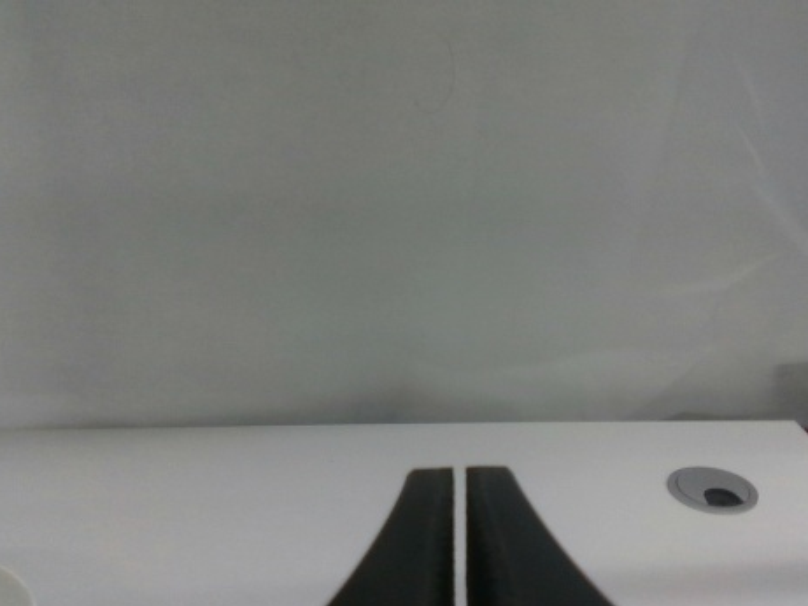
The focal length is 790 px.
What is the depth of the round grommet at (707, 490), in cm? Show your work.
Actual size ≈ 5.7 cm
Edge pixels: (670, 490), (756, 490)
Size in the image = 756 − 670 = 86 px
Distance from the camera = focal length × actual size ÷ size in the image = 790 × 5.7 ÷ 86 = 52.4 cm
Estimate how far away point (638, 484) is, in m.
0.526
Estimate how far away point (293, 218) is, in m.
0.567
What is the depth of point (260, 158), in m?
0.551
